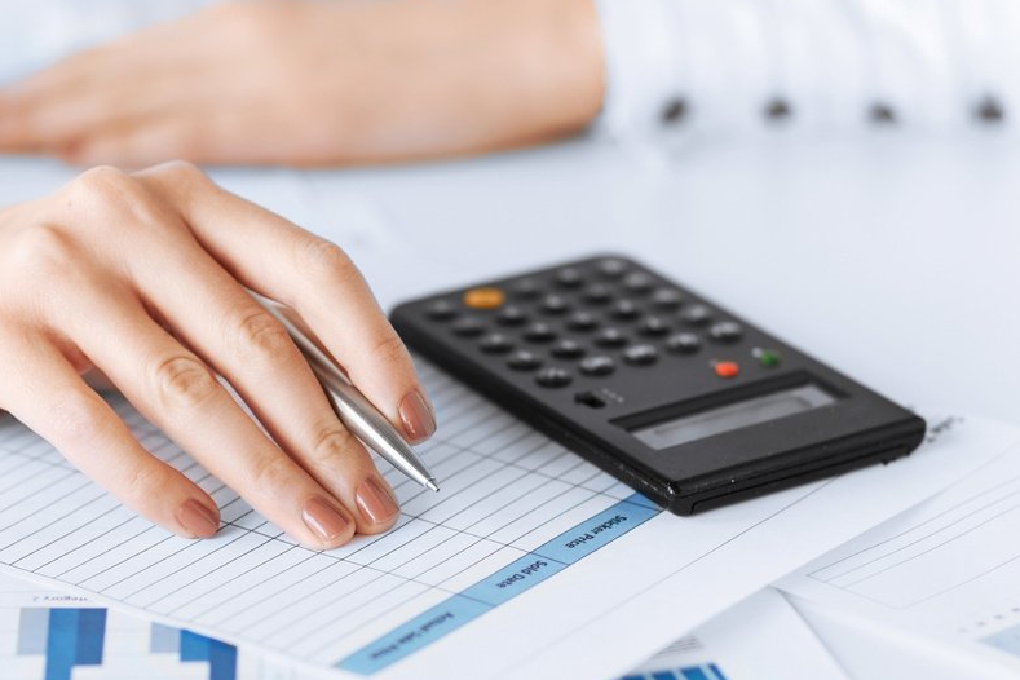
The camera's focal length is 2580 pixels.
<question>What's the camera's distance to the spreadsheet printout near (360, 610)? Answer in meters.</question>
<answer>0.512 m.</answer>
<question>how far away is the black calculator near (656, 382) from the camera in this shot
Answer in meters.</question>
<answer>0.581 m.</answer>
